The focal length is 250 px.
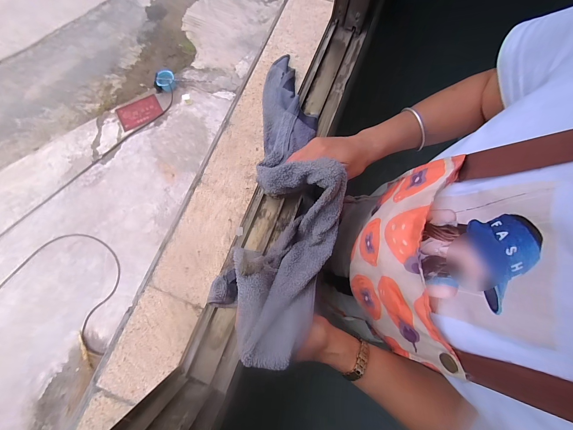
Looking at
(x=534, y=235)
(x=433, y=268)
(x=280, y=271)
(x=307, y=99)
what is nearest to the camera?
(x=534, y=235)

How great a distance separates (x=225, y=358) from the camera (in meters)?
0.352

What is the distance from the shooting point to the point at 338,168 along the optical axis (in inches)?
11.10

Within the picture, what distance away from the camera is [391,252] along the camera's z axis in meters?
0.276

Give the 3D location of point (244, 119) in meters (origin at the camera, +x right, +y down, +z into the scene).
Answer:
(-0.072, -0.166, 0.440)

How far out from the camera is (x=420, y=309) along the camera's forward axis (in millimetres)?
229

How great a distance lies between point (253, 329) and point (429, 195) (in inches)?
8.76

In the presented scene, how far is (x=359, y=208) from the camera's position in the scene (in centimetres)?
52.5

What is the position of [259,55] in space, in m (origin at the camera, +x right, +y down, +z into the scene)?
(-0.051, -0.299, 0.476)

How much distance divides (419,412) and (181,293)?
338mm

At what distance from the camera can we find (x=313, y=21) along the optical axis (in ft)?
1.612

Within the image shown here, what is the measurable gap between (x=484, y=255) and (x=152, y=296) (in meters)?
0.405

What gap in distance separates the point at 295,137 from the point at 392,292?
257 mm

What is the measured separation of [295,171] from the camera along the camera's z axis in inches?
11.95

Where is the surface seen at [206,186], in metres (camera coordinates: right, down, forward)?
(-0.130, -0.047, 0.412)

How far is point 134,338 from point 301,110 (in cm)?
43.0

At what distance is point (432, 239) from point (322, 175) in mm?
127

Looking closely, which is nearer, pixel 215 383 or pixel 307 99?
pixel 215 383

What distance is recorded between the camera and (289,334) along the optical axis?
27.0cm

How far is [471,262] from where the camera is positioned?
0.207m

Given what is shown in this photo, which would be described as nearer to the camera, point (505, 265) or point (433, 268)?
point (505, 265)

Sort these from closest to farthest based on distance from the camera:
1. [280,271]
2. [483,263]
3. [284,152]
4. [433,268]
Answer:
1. [483,263]
2. [433,268]
3. [280,271]
4. [284,152]

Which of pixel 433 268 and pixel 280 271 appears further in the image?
pixel 280 271
